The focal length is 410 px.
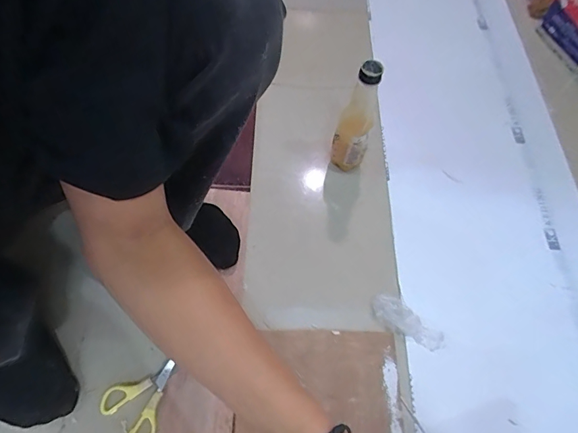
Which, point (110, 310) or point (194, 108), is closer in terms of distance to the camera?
point (194, 108)

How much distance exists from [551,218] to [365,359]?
385 mm

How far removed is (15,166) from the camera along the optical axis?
30.3cm

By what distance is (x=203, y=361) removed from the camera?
287 mm

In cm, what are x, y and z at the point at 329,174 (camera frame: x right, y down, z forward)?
(6.8, -7.2, 68.9)

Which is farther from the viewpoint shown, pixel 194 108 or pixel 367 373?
pixel 367 373

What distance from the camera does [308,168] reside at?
2.225ft

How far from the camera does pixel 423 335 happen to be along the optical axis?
55.5cm

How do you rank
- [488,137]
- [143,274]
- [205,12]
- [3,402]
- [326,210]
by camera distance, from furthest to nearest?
[488,137] → [326,210] → [3,402] → [143,274] → [205,12]

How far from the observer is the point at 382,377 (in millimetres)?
523

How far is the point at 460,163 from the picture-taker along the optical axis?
983 millimetres

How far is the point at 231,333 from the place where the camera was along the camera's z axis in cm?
29.3

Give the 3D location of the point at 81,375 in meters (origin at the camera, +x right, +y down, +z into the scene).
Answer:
(-0.259, 0.199, 0.511)

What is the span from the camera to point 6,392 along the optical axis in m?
0.485

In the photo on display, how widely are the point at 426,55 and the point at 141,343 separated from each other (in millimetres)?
1083

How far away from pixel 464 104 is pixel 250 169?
0.634m

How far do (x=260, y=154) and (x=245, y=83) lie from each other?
0.394 meters

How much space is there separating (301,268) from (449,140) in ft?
2.092

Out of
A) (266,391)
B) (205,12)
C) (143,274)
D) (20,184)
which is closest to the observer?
(205,12)

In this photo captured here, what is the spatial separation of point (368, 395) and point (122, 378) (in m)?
0.311

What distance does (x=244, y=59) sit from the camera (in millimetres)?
268

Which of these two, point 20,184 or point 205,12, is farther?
point 20,184

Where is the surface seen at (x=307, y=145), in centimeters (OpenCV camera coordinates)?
(3.1, -12.2, 69.8)
